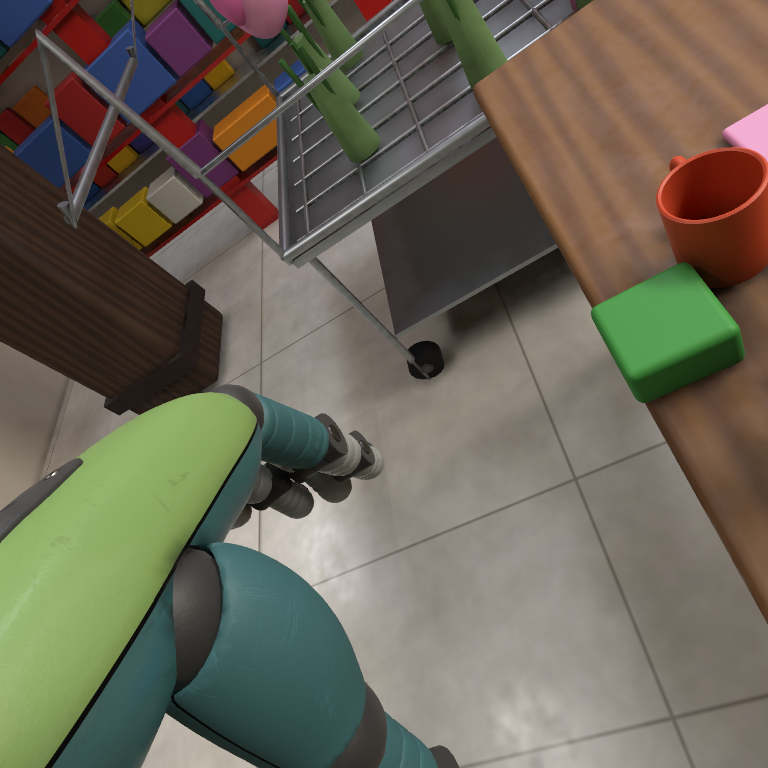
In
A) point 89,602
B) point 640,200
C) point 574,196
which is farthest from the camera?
point 574,196

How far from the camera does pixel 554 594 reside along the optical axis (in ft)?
4.031

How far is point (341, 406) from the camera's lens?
1917 millimetres

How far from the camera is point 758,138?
0.542 m

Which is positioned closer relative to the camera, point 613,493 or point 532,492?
point 613,493

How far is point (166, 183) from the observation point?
2651mm

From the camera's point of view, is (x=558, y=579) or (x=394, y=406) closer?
(x=558, y=579)

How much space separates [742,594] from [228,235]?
2.872 m

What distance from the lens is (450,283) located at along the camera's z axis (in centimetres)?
156.0

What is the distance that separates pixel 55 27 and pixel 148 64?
0.336 meters

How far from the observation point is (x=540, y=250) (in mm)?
1432

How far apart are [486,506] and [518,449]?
16.9 cm

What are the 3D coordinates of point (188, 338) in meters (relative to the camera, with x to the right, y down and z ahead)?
(-0.811, -0.189, 2.335)

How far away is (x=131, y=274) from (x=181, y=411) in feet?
7.788

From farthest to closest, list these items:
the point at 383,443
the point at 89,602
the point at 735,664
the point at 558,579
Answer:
the point at 383,443 > the point at 558,579 > the point at 735,664 > the point at 89,602

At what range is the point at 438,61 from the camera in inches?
55.55

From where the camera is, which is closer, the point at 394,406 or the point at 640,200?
the point at 640,200

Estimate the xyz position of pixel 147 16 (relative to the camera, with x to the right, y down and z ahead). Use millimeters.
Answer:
(-1361, -2115, 3237)

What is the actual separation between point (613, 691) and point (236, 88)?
12.495 ft

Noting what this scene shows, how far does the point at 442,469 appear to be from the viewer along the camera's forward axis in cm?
155.7

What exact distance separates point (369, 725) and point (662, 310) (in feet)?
1.457

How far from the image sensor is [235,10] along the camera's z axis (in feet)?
3.430

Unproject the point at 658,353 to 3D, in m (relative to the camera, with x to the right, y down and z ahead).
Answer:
(0.219, -0.024, 0.450)
